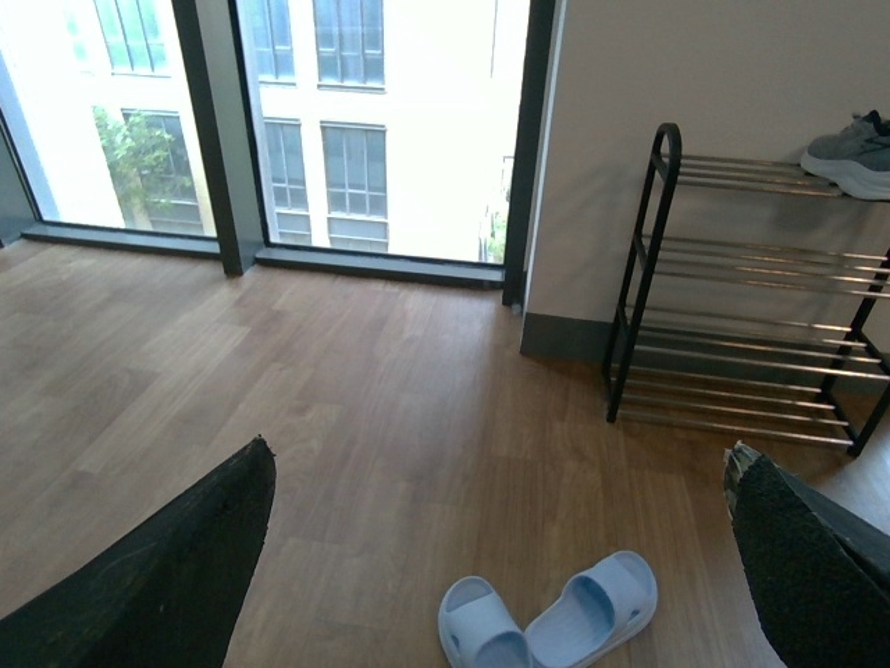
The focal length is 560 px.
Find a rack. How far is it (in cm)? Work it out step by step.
Location: (780, 388)
Endpoints: (624, 270), (873, 305)
Size in the image = sqrt((873 - 624)^2 + (305 - 270)^2) = 251 px
Real size ≈ 47.3 cm
Distance = focal length * real size / size in the image = 560 * 47.3 / 251 = 105.5 cm
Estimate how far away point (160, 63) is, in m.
1.56
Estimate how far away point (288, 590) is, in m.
0.71
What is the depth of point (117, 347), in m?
1.19
